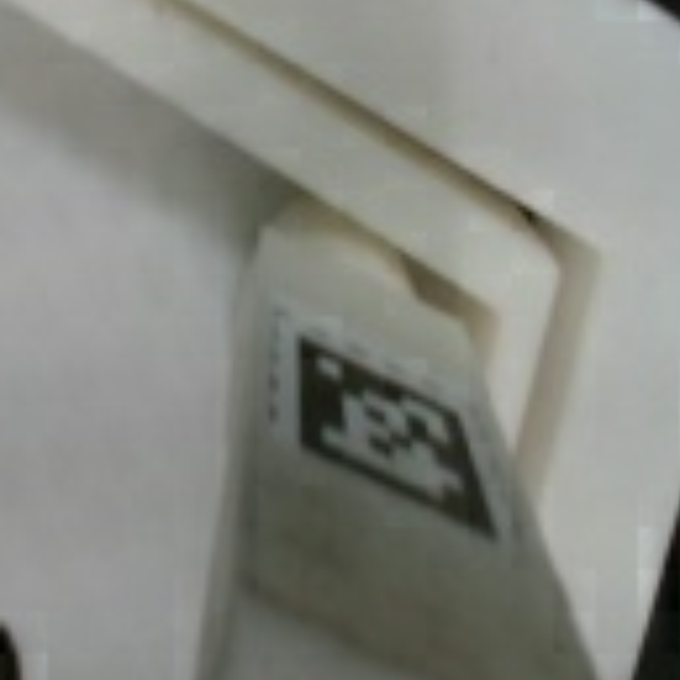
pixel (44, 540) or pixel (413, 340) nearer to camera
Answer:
pixel (413, 340)
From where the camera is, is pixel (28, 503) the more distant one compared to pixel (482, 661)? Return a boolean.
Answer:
true
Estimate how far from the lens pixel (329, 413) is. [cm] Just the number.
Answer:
8.4
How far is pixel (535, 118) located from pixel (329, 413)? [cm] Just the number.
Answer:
4.7
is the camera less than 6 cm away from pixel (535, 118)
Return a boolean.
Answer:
false
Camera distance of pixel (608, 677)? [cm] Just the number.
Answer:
13.0
